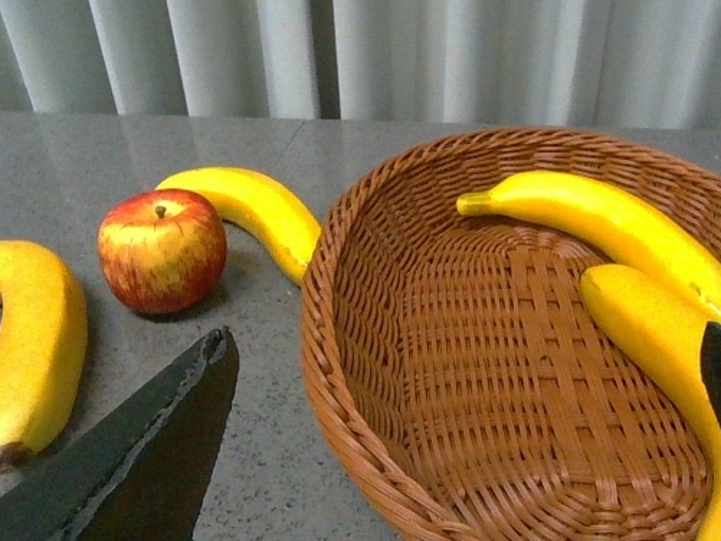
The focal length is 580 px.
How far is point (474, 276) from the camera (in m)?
0.362
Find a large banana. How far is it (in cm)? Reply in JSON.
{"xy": [595, 210], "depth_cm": 36.9}
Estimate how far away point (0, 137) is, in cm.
59.5
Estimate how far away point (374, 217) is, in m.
0.354
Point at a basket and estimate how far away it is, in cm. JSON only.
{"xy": [477, 405], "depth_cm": 27.5}
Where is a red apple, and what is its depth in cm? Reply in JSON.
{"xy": [163, 246], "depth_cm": 32.4}
